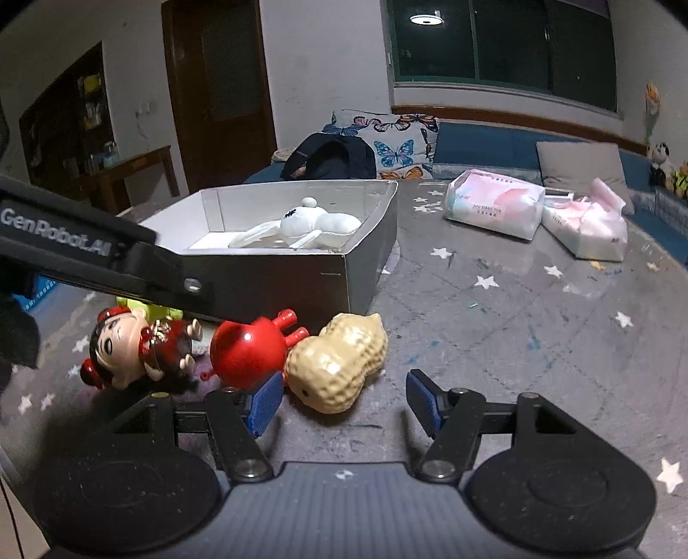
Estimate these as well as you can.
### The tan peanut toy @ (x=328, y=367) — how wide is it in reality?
36 millimeters.

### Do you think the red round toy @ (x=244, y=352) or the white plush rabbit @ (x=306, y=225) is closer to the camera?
The red round toy.

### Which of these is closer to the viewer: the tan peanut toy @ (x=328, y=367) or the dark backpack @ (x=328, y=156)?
The tan peanut toy.

